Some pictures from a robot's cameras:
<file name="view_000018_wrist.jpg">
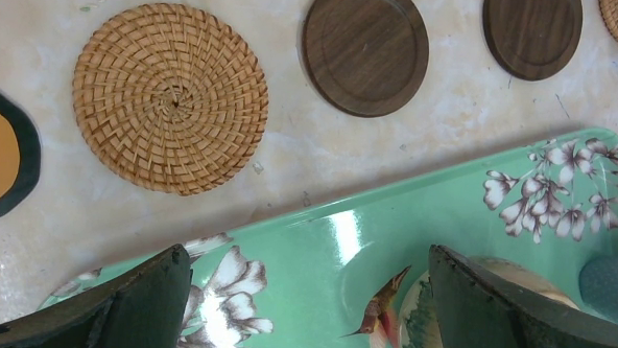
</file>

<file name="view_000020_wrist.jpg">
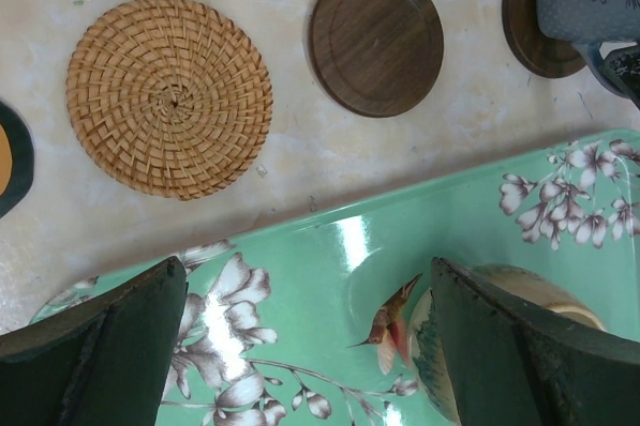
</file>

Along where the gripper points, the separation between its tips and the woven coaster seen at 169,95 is eleven centimetres.
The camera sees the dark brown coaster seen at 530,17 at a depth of twenty-eight centimetres.
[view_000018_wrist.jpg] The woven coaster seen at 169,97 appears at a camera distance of twenty-three centimetres.
